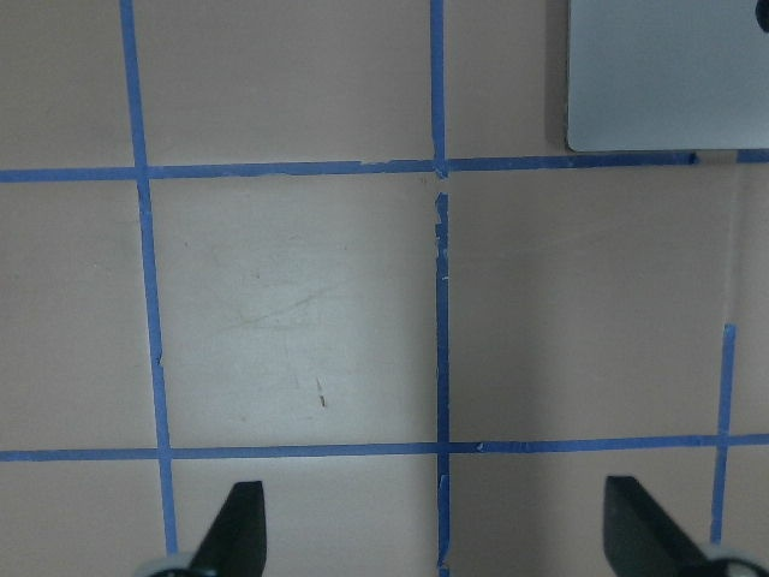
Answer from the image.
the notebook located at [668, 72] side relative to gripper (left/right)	Right
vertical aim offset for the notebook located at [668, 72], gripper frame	Up 0.194 m
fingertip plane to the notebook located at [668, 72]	0.293 m
